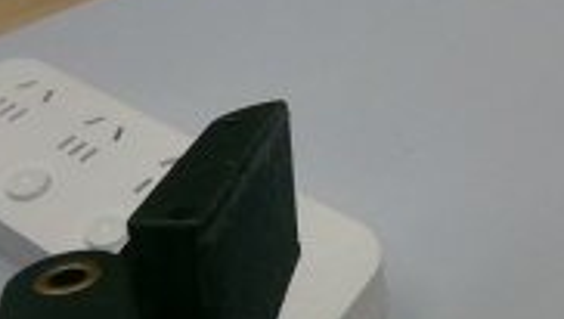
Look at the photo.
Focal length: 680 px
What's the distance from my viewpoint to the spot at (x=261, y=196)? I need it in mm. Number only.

97

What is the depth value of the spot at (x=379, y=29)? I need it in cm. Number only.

37.2

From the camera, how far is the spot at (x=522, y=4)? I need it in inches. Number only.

14.7

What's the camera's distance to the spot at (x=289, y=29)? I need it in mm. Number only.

381

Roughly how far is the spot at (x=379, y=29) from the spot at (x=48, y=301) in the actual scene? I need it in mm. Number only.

318

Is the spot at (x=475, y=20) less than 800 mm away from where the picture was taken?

Yes

